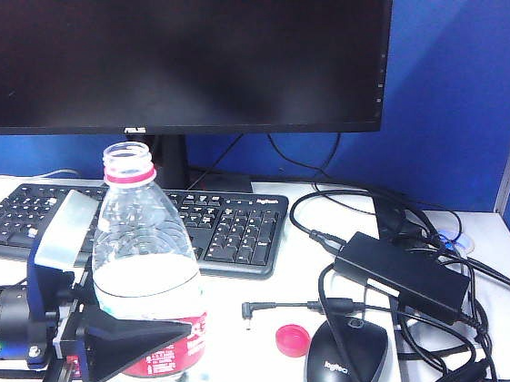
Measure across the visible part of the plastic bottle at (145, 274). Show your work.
Real size ≈ 16.8 cm
Edges: (126, 142), (160, 375)
Size in pixels = √((160 − 126)² + (375 − 142)²) = 235 px
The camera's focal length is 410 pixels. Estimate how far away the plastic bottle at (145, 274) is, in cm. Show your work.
Depth = focal length × real size / size in pixels = 410 × 16.8 / 235 = 29.3 cm
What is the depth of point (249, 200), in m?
0.58
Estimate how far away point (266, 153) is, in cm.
69.2
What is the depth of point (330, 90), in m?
0.47
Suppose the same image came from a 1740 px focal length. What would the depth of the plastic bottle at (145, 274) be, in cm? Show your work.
Depth = focal length × real size / size in pixels = 1740 × 16.8 / 235 = 124.4 cm
